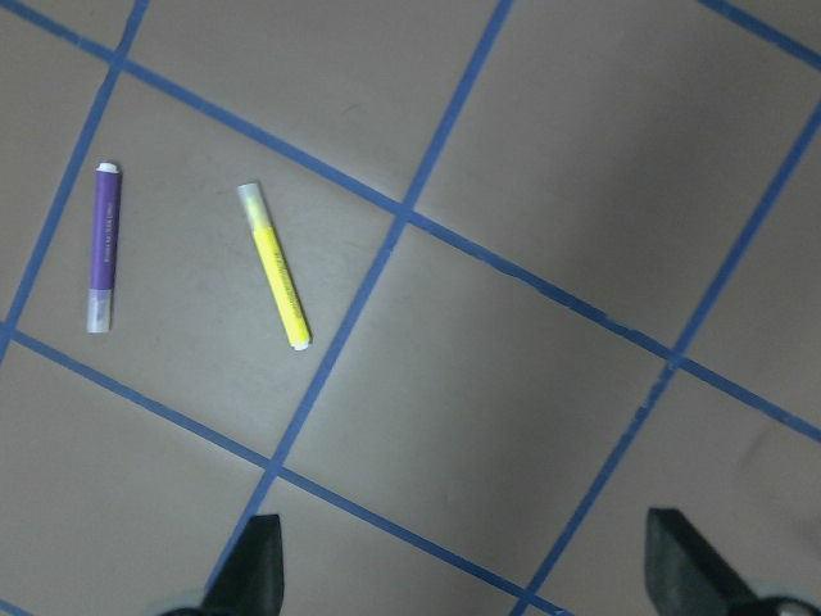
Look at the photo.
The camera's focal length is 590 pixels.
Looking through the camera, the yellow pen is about 461 mm away.
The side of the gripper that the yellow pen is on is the left.
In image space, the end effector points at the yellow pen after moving up.
